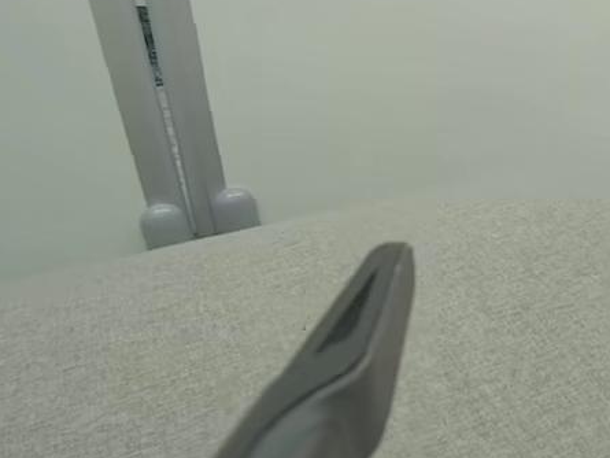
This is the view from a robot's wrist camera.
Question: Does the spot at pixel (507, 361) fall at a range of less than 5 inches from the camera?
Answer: No

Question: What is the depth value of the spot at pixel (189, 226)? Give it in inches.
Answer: Approximately 29.4 inches

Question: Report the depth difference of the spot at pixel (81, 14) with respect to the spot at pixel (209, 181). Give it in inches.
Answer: Approximately -3.8 inches

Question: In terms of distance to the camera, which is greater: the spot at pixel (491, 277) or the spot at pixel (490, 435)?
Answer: The spot at pixel (491, 277)

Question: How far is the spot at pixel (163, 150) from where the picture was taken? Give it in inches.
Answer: Approximately 28.1 inches

